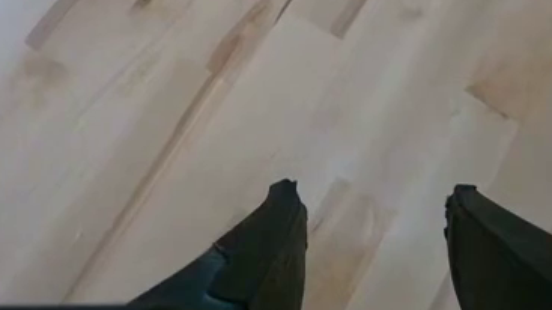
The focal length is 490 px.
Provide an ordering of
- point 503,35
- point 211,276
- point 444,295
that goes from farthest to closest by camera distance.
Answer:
point 503,35
point 444,295
point 211,276

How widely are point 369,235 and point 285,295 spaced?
0.741 feet

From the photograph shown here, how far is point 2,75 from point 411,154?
265 mm

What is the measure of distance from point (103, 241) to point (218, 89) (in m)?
0.114

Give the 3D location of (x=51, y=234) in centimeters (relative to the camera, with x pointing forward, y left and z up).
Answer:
(30.8, 13.1, -4.6)

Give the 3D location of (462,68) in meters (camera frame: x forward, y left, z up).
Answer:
(0.313, -0.126, 0.058)

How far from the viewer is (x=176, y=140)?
0.314 metres

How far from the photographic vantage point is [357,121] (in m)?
0.311

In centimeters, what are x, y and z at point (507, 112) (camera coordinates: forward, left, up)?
(30.6, -15.4, 2.8)

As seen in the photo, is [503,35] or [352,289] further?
[503,35]

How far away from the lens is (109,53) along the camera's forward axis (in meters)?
0.327

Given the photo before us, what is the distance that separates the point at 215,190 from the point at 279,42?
0.104 meters

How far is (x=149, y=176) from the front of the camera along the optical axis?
31.1 cm

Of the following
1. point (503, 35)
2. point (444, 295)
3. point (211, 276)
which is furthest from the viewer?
point (503, 35)

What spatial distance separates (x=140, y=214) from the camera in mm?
308

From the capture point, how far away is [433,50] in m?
0.316

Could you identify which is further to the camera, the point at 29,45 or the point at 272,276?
the point at 29,45

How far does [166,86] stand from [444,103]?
0.181 meters

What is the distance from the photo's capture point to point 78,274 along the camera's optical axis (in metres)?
0.304

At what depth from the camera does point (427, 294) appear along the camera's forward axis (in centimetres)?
29.0

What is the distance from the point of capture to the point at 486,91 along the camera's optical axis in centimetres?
30.9

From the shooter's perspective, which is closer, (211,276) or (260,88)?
(211,276)

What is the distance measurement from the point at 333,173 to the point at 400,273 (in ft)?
0.238
